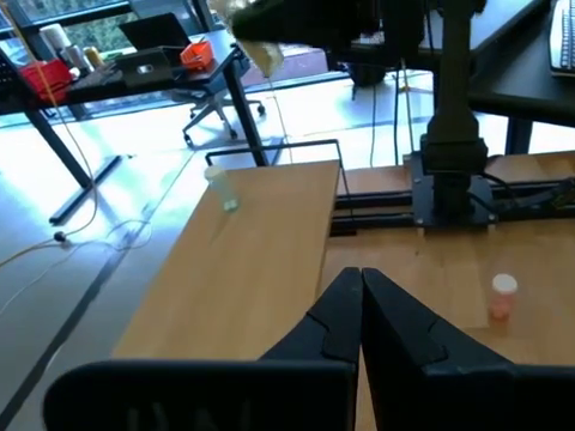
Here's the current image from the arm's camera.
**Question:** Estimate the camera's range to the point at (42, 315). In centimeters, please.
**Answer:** I'd estimate 209.3 centimeters.

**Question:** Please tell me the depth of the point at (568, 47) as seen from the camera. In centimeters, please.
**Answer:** It's 73.5 centimeters away.

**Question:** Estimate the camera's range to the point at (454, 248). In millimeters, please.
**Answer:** Estimated at 567 millimeters.

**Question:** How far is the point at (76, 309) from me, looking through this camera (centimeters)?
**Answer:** The depth is 206.5 centimeters.

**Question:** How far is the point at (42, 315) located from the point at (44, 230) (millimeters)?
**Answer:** Around 915 millimeters, point to point.

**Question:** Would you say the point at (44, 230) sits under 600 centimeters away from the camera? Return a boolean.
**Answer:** True

